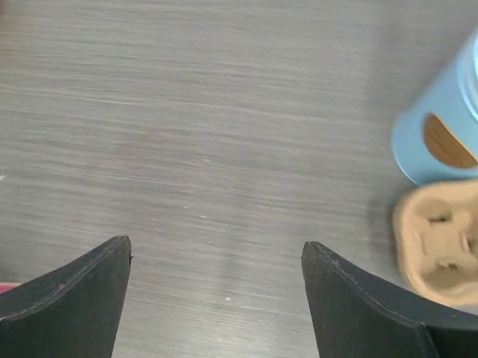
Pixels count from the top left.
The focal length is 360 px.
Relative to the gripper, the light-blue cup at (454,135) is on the right.
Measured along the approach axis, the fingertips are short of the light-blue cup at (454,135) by 14.2 cm.
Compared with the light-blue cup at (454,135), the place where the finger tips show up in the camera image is lower.
